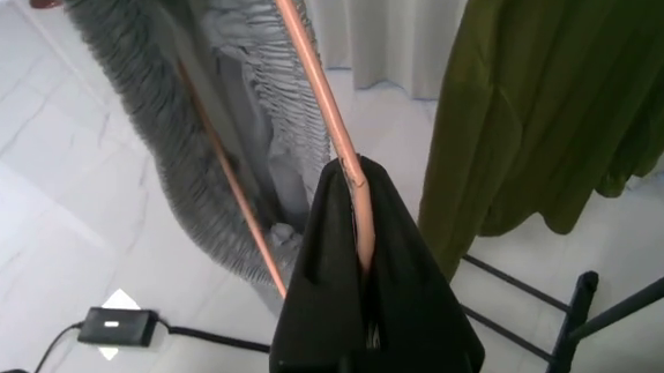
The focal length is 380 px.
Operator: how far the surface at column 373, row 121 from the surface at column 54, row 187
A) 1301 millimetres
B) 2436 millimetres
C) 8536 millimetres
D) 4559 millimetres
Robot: A
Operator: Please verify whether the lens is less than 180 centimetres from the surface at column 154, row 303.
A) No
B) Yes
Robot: B
